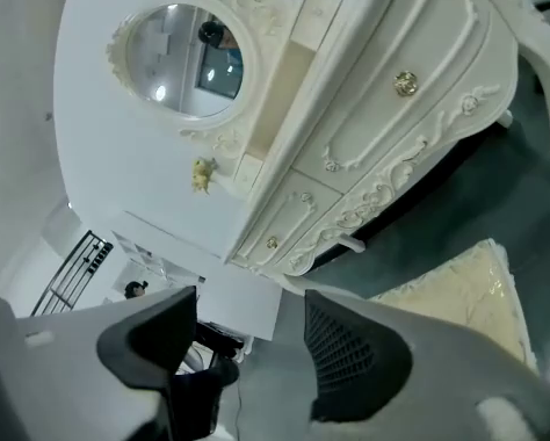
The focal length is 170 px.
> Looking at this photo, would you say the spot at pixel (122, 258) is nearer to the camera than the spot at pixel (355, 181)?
no
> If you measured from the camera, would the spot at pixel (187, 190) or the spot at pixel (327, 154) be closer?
the spot at pixel (327, 154)
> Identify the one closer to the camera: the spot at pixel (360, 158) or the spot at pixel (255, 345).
the spot at pixel (360, 158)
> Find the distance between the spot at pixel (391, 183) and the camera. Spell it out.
two hundred seventy-seven millimetres
